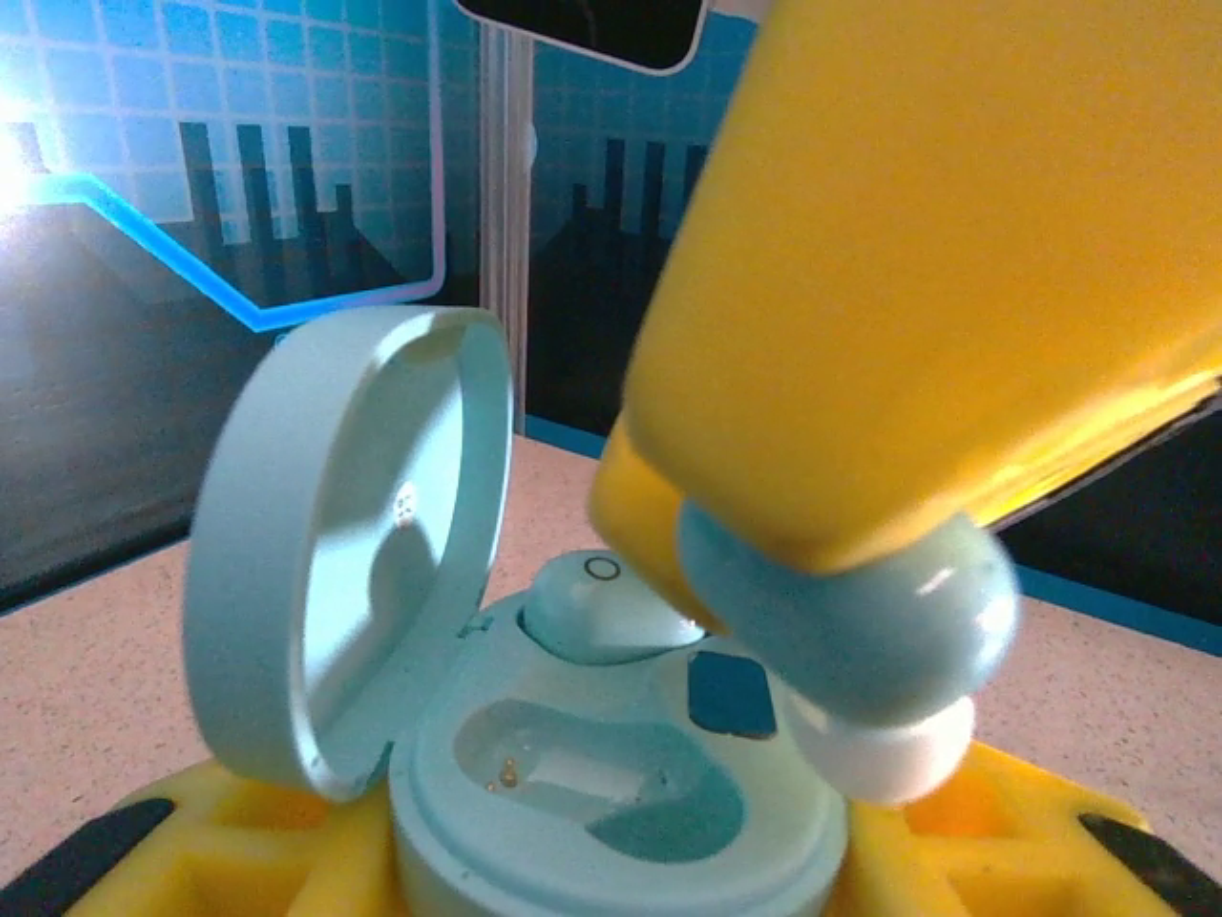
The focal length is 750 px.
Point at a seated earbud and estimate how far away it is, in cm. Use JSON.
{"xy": [596, 608], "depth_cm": 8.1}
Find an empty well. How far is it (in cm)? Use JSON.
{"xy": [571, 776], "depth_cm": 6.5}
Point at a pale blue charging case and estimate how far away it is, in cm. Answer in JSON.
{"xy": [436, 824], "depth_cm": 5.4}
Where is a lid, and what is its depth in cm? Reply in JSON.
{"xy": [356, 533], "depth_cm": 7.7}
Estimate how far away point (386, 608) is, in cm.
8.5
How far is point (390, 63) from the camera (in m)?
0.64
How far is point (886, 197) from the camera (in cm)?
3.4
